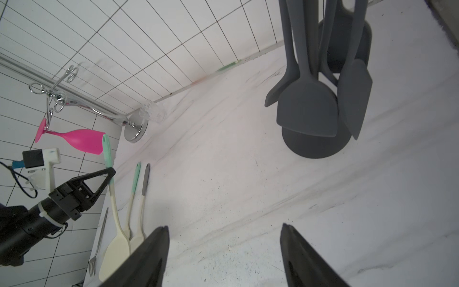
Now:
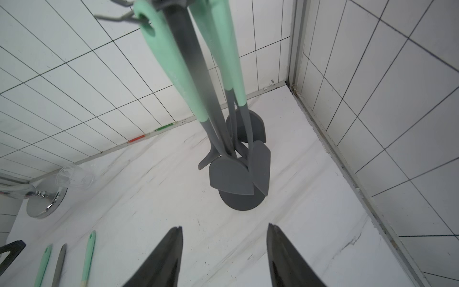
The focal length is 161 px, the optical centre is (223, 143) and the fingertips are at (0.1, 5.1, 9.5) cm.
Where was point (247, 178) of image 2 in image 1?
[331, 112]
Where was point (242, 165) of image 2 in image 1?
[328, 91]
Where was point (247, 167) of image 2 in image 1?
[335, 95]
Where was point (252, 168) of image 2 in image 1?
[342, 97]
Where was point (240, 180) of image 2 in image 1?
[320, 115]
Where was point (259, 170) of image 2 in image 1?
[350, 102]
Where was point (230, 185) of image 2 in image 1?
[303, 122]
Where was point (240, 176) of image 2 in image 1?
[322, 108]
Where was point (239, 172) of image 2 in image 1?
[322, 102]
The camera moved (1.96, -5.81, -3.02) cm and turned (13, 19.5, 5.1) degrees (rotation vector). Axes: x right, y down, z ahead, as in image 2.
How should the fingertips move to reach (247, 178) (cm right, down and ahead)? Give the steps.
Match in image 1: (331, 112)
Lens distortion: small, but non-square pixels can throw off triangulation
Depth ≈ 29.7 cm
Right of the camera ≈ 4.5 cm
Down from the camera ≈ 6.1 cm
From the fingertips = (right, down, depth) - fingertips = (4.5, 6.1, 29.7) - (0.1, 5.1, 9.5) = (4.4, 1.0, 20.2) cm
Would closing now pinch that exact spot? no
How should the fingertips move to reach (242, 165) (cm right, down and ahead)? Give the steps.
Match in image 1: (328, 91)
Lens distortion: small, but non-square pixels can throw off triangulation
Depth ≈ 28.8 cm
Right of the camera ≈ 3.4 cm
Down from the camera ≈ 3.7 cm
From the fingertips = (right, down, depth) - fingertips = (3.4, 3.7, 28.8) - (0.1, 5.1, 9.5) = (3.3, -1.4, 19.3) cm
Would closing now pinch that exact spot? no
